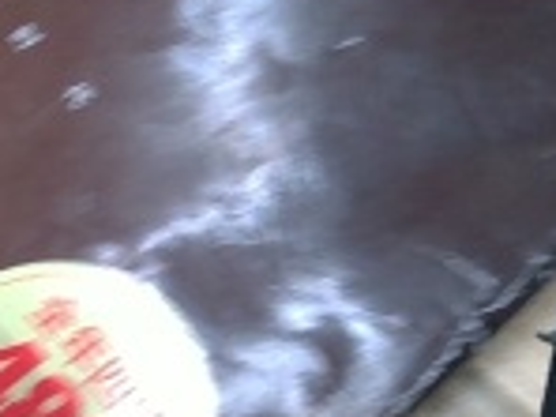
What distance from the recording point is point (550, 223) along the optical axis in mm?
123

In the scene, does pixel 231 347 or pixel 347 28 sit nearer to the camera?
pixel 231 347

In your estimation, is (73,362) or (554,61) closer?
(73,362)

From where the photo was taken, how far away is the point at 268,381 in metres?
0.108

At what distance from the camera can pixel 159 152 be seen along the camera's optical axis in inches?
5.09

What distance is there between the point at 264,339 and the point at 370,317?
0.047 ft

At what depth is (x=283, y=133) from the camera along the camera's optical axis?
131 mm

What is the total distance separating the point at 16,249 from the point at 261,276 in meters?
0.037

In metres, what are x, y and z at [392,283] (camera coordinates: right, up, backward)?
(0.015, -0.011, -0.117)

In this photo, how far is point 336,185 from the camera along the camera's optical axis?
0.125m

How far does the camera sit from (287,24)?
0.469 feet

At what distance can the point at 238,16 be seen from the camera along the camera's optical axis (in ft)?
0.471

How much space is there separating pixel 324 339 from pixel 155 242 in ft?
0.094

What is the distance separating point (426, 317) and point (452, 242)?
1.3 cm

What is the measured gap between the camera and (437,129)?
131 millimetres

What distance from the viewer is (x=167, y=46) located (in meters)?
0.140

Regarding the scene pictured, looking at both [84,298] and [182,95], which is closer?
[84,298]

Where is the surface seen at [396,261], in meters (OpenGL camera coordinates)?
(0.016, -0.008, -0.119)

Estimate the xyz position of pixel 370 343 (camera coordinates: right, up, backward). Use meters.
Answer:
(0.012, -0.018, -0.111)

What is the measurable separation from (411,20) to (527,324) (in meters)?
0.054

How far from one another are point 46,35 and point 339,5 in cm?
5.0
